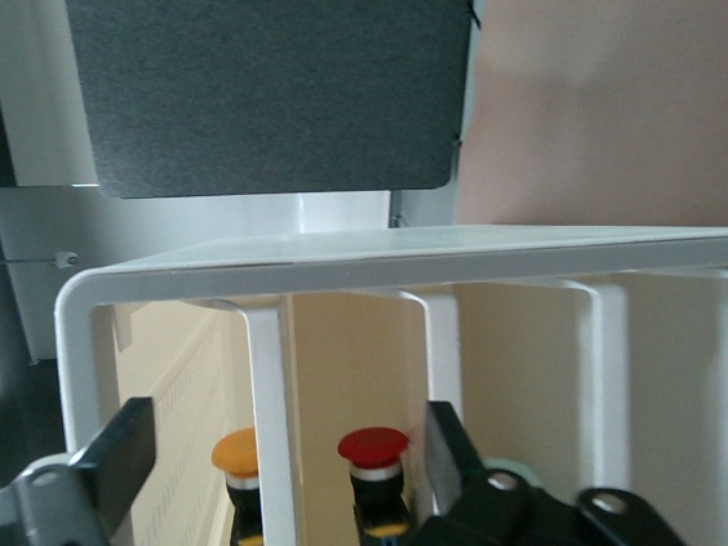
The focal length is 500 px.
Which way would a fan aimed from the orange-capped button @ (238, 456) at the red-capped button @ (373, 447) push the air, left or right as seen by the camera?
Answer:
right
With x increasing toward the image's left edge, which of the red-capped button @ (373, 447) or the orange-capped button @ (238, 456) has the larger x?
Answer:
the orange-capped button
